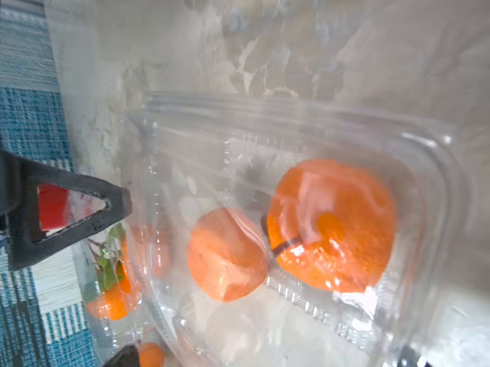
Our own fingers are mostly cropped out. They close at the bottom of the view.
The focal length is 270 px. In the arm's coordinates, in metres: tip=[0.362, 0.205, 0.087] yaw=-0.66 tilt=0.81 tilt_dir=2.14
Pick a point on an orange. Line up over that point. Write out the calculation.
Orange: pixel (332, 219)
Going straight down, the gripper lands at: (361, 292)
Offset right in the picture ≈ 0.000 m
Offset up in the picture ≈ 0.043 m
Picture right, in the arm's axes = (cos(yaw), sin(yaw)) = (cos(-0.66), sin(-0.66)) = (0.790, -0.613)
Picture up, in the arm's axes = (-sin(yaw), cos(yaw)) = (0.613, 0.790)
Move = offset right × picture right + offset up × picture up = 0.000 × (0.790, -0.613) + 0.043 × (0.613, 0.790) = (0.026, 0.034) m
Goal = tip + move = (0.362, 0.205) + (0.026, 0.034) = (0.388, 0.239) m
Distance to move = √(0.026² + 0.034²) = 0.043 m
Lined up to begin with (within 0.02 m)? 0.043 ≥ 0.02, so no
